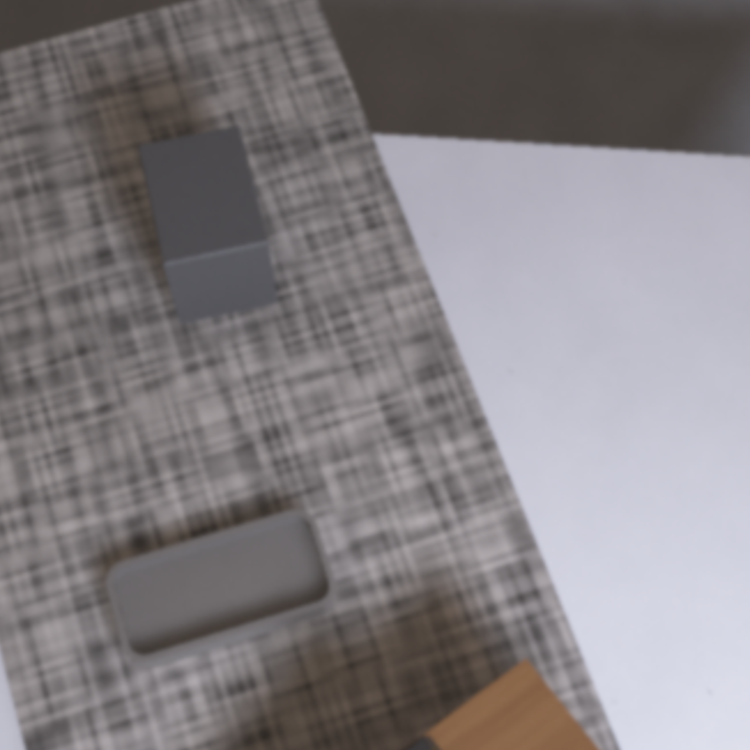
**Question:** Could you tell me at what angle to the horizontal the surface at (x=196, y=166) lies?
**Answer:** Roughly 0°

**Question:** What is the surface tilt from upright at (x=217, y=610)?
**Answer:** Roughly 90°

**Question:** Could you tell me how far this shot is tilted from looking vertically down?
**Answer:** Roughly 26°

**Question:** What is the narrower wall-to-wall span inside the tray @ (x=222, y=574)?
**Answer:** Roughly 38mm

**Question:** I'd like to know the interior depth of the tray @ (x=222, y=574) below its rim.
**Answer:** Roughly 9mm

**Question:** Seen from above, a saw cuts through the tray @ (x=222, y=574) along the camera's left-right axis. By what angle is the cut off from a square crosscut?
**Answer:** Roughly 72°

